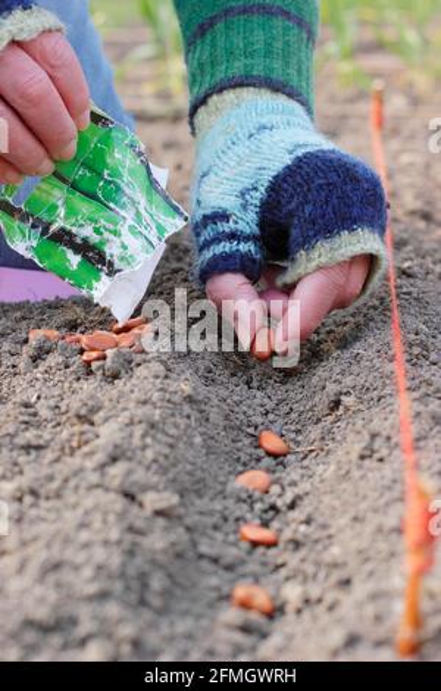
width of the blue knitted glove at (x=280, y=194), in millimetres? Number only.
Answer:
94
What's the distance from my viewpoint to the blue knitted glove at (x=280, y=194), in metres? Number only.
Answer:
0.771
